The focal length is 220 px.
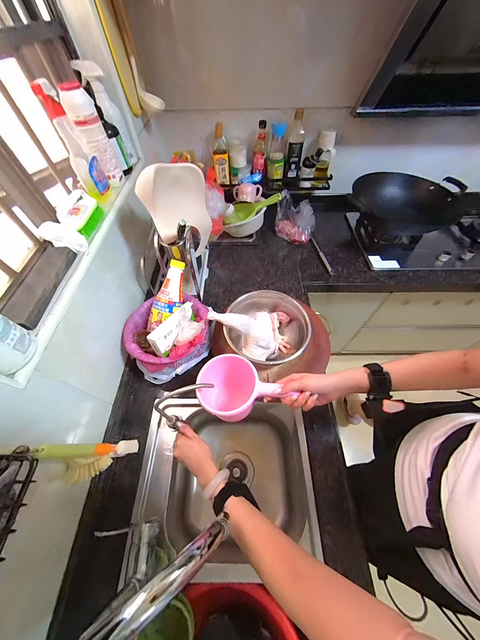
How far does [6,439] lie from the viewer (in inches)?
19.43

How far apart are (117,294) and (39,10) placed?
0.68 metres

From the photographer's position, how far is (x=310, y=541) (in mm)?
483

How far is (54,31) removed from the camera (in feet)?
1.77

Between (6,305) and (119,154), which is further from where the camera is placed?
(119,154)

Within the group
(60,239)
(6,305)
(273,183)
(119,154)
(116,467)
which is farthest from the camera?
(273,183)

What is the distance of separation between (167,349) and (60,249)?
12.58 inches

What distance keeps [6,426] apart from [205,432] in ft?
1.57

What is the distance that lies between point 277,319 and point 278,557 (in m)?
0.51

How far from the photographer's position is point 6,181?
46.4 cm

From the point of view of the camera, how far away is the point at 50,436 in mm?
558

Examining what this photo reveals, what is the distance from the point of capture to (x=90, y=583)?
0.43 metres

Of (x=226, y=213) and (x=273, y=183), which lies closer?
(x=226, y=213)

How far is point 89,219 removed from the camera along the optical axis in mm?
532

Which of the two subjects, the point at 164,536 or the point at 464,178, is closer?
the point at 164,536

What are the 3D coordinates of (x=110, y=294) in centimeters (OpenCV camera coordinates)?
(-39.1, -7.7, 66.5)

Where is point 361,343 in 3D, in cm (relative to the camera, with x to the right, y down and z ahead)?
(77.6, 15.0, 140.3)

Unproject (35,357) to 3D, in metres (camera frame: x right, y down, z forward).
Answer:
(-0.338, 0.061, 0.364)

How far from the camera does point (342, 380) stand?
43.2 cm

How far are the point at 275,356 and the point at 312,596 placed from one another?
46.0cm

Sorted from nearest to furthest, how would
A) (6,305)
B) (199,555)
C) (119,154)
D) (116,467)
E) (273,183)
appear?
1. (199,555)
2. (6,305)
3. (116,467)
4. (119,154)
5. (273,183)

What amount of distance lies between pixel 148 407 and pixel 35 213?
1.821 ft

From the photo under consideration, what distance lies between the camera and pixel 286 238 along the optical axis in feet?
3.34
